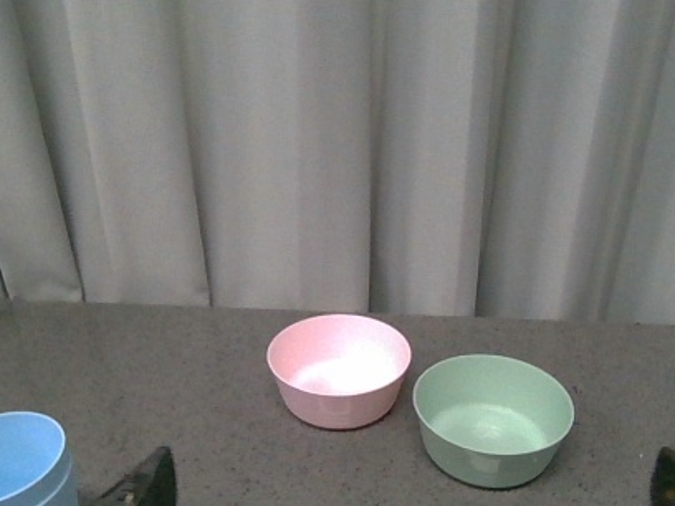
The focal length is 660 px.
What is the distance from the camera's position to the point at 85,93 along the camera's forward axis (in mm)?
584

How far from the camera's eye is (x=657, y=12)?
59.0 centimetres

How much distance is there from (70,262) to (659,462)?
698 mm

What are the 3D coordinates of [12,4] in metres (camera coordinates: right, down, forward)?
(-0.281, -0.214, 0.593)

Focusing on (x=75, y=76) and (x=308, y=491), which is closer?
(x=308, y=491)

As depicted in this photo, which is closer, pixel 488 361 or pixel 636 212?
pixel 488 361

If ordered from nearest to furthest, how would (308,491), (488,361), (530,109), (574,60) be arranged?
(308,491)
(488,361)
(574,60)
(530,109)

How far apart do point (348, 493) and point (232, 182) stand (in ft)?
1.077

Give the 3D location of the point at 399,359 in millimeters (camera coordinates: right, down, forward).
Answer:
(52, 90, 550)

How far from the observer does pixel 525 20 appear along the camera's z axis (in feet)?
1.982

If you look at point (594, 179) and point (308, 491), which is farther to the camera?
point (594, 179)

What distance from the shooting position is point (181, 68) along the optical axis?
1.985ft

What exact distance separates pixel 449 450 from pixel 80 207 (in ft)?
1.473

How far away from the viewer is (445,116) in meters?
0.604

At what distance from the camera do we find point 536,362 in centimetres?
60.3

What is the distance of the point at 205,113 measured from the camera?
2.062 feet

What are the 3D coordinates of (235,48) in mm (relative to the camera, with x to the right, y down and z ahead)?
(-88, -177, 594)

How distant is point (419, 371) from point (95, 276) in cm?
36.5

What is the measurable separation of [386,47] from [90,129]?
0.275 meters

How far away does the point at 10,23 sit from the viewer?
58.8 cm

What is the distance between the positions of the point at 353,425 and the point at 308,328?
0.109 meters

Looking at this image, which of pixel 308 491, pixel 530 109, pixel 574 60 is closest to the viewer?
pixel 308 491

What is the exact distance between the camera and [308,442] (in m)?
0.506
